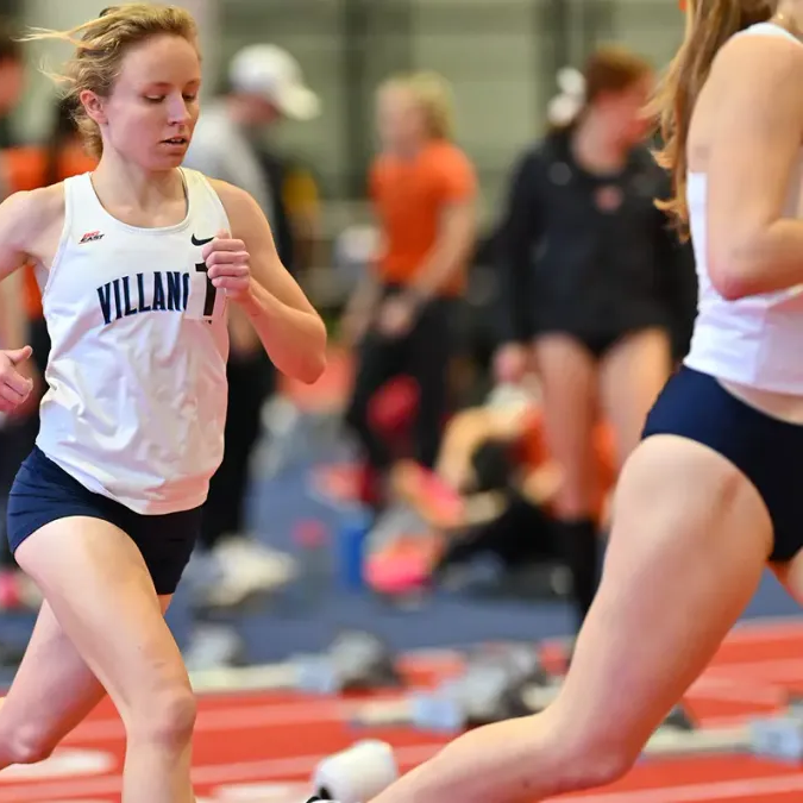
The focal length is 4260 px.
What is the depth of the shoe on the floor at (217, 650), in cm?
1639.1
